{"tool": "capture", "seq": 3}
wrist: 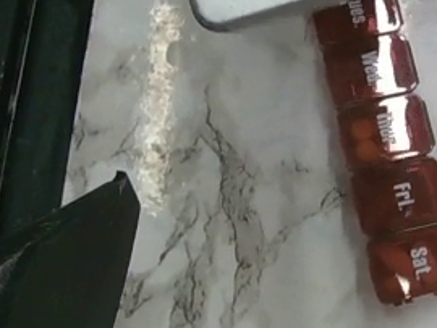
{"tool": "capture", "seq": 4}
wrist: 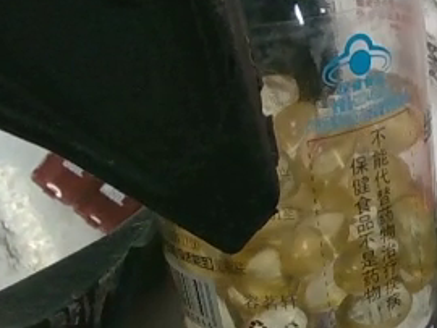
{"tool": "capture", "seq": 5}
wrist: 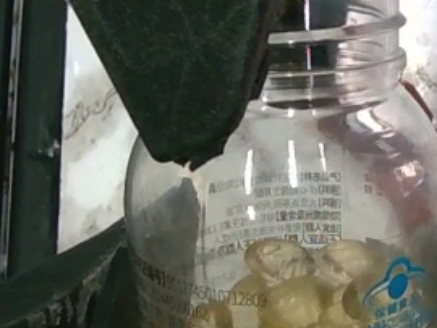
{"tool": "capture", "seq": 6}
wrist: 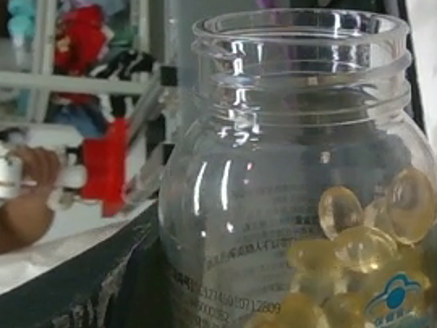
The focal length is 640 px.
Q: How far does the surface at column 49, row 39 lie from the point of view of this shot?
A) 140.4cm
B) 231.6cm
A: B) 231.6cm
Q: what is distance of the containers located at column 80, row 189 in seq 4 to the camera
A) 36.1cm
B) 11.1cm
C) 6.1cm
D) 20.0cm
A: A) 36.1cm
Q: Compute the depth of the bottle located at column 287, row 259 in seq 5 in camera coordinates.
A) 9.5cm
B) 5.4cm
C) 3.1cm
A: A) 9.5cm
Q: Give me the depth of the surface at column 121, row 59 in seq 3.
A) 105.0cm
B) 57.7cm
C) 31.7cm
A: C) 31.7cm
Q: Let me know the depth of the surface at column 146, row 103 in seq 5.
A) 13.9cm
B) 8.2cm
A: B) 8.2cm
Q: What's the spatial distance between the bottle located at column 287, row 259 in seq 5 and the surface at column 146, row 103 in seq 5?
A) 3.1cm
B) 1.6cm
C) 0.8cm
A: A) 3.1cm
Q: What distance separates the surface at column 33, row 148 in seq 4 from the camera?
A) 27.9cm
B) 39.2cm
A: B) 39.2cm
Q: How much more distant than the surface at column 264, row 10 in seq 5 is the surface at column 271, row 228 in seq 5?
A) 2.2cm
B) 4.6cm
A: A) 2.2cm
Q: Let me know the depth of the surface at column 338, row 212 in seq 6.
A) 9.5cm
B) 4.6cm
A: A) 9.5cm
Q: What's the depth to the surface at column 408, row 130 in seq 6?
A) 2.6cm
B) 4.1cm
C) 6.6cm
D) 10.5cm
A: D) 10.5cm
